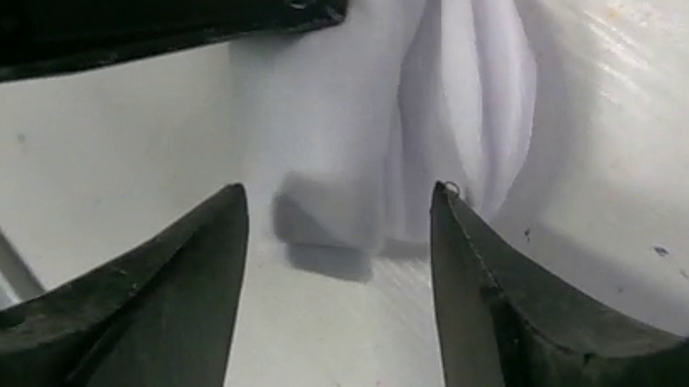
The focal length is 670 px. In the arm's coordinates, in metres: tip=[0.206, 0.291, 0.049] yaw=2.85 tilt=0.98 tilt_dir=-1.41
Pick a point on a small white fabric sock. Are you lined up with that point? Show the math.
Small white fabric sock: pixel (392, 100)
Going straight down, the gripper lands at: (392, 192)
Offset right in the picture ≈ 0.001 m
Offset up in the picture ≈ 0.022 m
Picture right, in the arm's axes = (cos(yaw), sin(yaw)) = (cos(2.85), sin(2.85)) = (-0.958, 0.287)
Picture up, in the arm's axes = (-sin(yaw), cos(yaw)) = (-0.287, -0.958)
Move = offset right × picture right + offset up × picture up = 0.001 × (-0.958, 0.287) + 0.022 × (-0.287, -0.958) = (-0.007, -0.021) m
Goal = tip + move = (0.206, 0.291) + (-0.007, -0.021) = (0.199, 0.270) m
Length of the move = √((-0.007)² + (-0.021)²) = 0.022 m
Lined up (within 0.02 m)? 0.022 ≥ 0.02, so no
